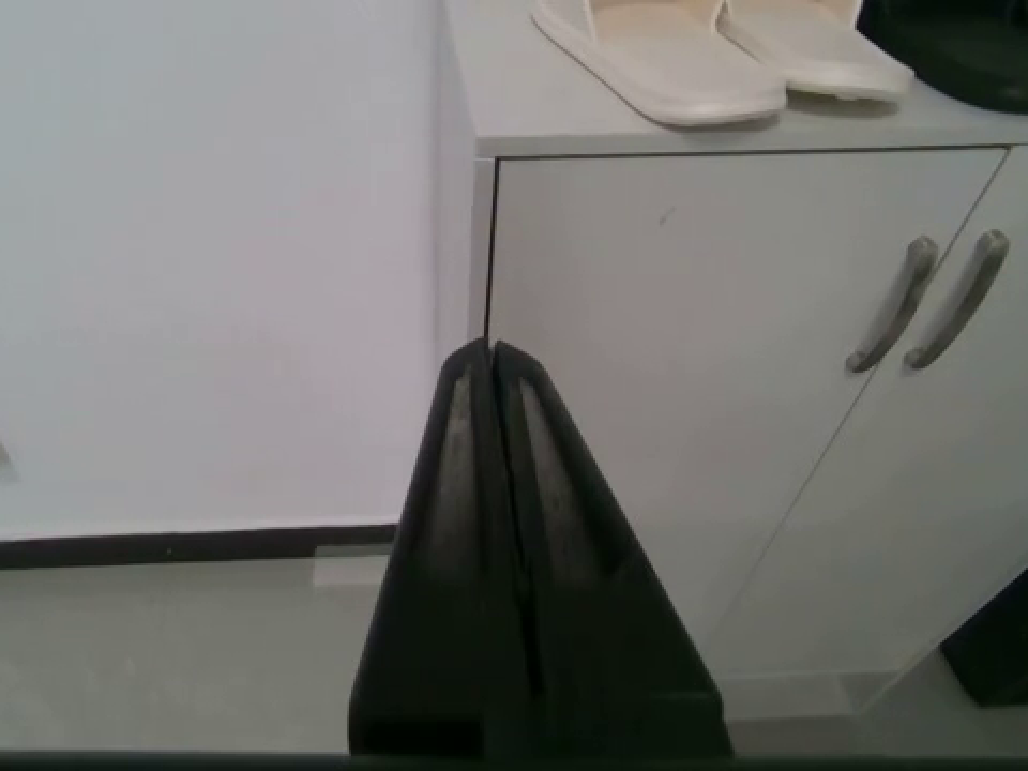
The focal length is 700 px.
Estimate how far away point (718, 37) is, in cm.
24.9
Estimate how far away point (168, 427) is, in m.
0.577
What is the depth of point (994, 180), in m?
0.244
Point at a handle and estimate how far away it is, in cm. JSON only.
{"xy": [990, 247], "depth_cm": 25.8}
